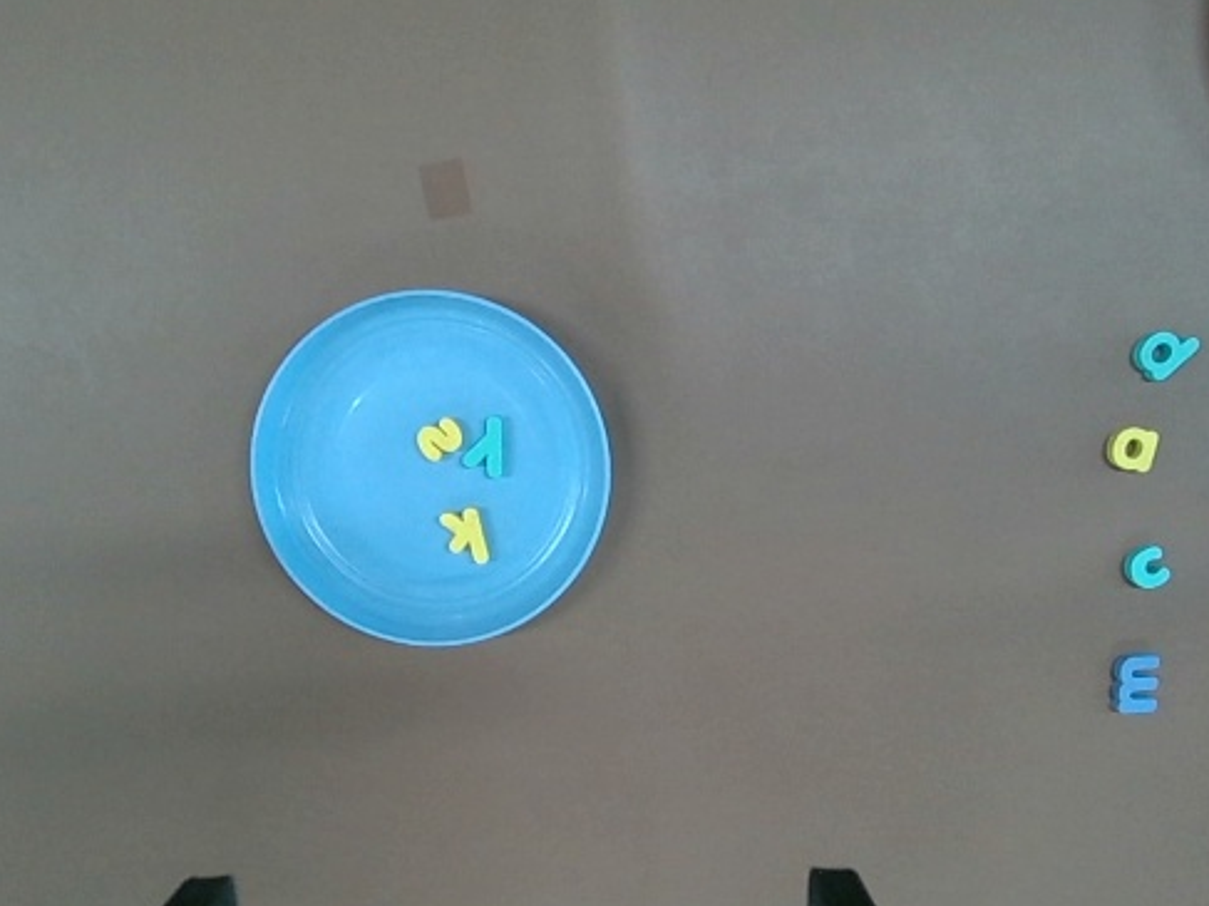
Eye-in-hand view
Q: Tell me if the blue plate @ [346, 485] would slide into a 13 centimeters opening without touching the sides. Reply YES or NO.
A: NO
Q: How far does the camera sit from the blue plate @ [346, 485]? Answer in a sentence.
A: The camera sees the blue plate @ [346, 485] at a depth of 55 centimeters.
